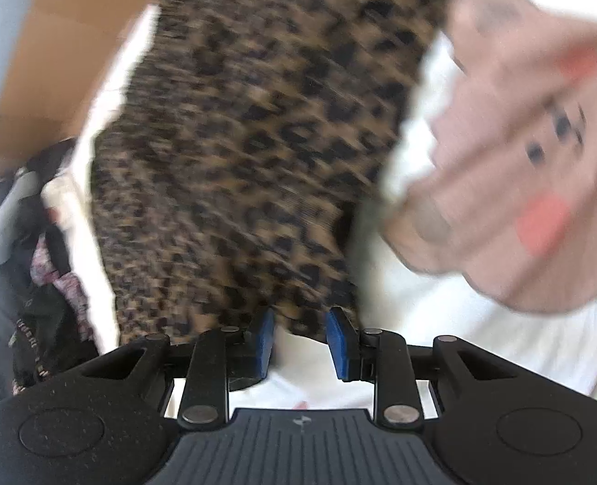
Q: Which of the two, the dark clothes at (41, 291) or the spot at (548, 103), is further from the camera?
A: dark clothes at (41, 291)
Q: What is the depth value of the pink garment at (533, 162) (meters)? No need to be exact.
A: 0.16
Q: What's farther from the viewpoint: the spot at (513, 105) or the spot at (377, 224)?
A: spot at (377, 224)
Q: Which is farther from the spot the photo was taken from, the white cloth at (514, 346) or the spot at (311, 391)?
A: spot at (311, 391)
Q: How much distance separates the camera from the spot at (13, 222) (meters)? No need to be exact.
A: 0.57
